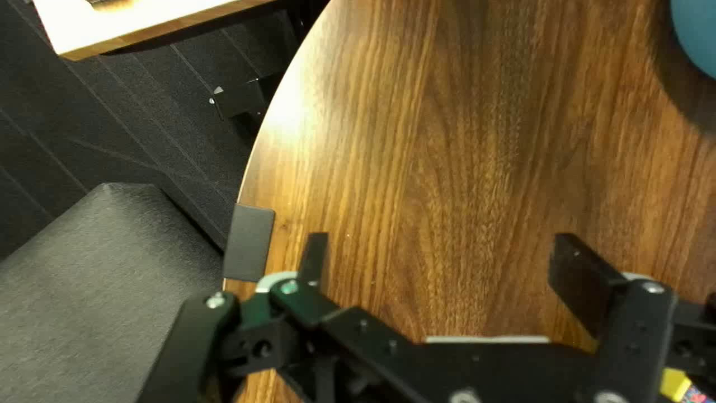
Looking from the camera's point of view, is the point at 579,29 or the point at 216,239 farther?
the point at 216,239

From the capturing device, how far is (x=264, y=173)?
27.0 centimetres

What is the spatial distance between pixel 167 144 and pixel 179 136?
0.040m

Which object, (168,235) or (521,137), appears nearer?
(521,137)

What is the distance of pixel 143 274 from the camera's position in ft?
2.798

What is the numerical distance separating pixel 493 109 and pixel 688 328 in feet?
0.655

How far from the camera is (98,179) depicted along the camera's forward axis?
3.842 feet

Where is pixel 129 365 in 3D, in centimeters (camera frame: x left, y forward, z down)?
(48.3, 85.6, 33.9)

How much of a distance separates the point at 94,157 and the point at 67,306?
498 mm

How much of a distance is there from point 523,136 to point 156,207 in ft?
2.929

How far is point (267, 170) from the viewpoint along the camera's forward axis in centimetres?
27.0

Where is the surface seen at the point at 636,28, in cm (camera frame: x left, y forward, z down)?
(-19.5, 29.1, -12.3)

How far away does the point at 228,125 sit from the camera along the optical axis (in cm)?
119.3

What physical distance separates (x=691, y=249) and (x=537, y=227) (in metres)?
0.128

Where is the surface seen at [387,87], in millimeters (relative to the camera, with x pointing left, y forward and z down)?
(-18, 274, -77)

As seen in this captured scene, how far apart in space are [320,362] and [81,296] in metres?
0.941

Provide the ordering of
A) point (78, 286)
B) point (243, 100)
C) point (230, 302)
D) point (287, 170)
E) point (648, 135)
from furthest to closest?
1. point (243, 100)
2. point (78, 286)
3. point (648, 135)
4. point (287, 170)
5. point (230, 302)

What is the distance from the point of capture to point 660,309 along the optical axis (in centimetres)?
10.6

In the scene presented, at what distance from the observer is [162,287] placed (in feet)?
2.817

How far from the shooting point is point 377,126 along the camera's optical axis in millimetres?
276

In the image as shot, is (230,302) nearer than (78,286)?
Yes

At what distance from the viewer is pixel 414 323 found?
0.963 feet

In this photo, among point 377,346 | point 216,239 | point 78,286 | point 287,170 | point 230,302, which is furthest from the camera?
point 216,239
